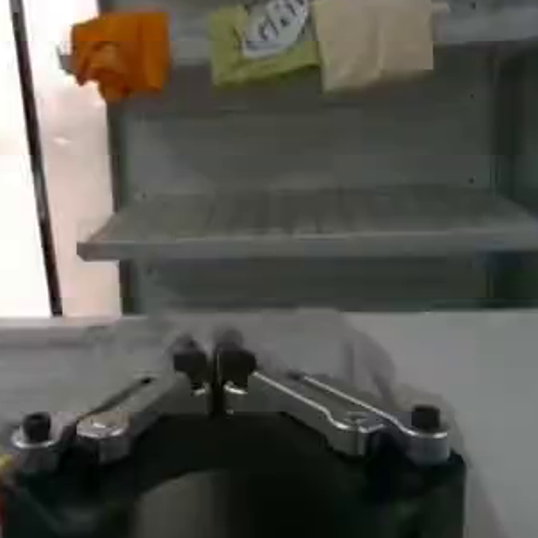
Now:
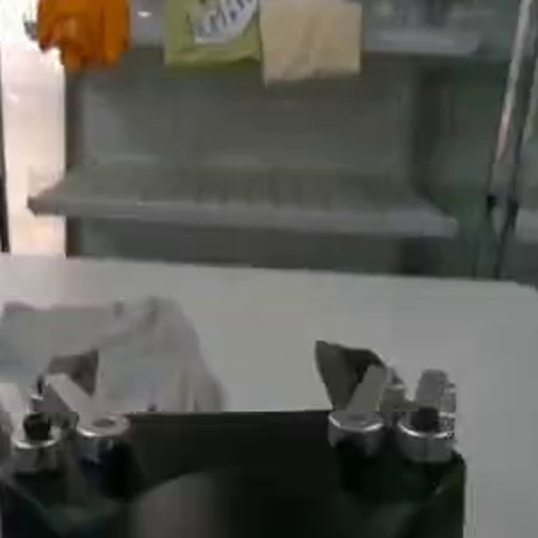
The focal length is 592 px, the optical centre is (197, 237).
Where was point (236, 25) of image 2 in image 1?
[288, 33]
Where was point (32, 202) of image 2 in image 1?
[82, 248]
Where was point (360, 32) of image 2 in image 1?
[431, 24]
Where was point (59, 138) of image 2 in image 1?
[106, 175]
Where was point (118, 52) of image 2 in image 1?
[161, 76]
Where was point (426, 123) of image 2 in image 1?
[509, 120]
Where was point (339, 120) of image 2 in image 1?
[407, 126]
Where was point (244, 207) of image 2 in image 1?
[314, 233]
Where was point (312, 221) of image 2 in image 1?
[394, 243]
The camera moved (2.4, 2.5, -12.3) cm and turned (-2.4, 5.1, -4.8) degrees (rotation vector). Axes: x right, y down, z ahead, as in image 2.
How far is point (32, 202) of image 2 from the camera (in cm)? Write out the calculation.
Match in image 1: (82, 248)
Lens distortion: small
With the camera's turn undone = (82, 248) rotated by (2.4, -5.1, 4.8) degrees = (27, 211)
Disparity in y = 211 - 202 = 9 px, too small to triangulate
Estimated depth ≈ 129.5 cm
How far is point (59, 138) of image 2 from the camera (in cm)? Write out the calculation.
Match in image 1: (106, 175)
Lens distortion: small
With the camera's turn undone = (106, 175) rotated by (2.4, -5.1, 4.8) degrees = (57, 139)
Disparity in x = 57 - 59 = -2 px, too small to triangulate
Estimated depth ≈ 185.4 cm
